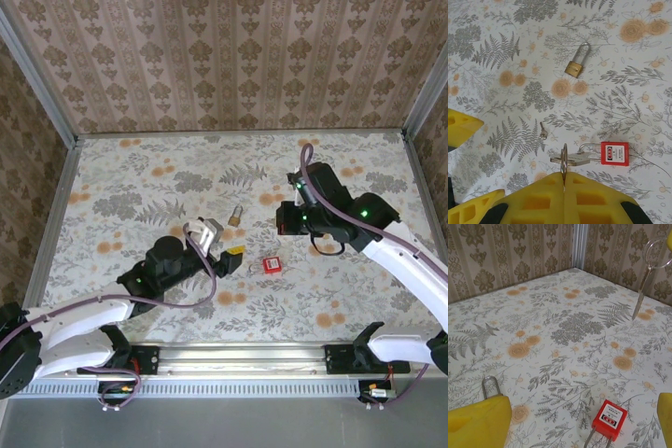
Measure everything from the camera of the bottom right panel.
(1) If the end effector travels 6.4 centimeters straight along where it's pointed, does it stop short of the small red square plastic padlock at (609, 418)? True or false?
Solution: True.
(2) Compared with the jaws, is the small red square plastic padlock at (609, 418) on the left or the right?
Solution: Right.
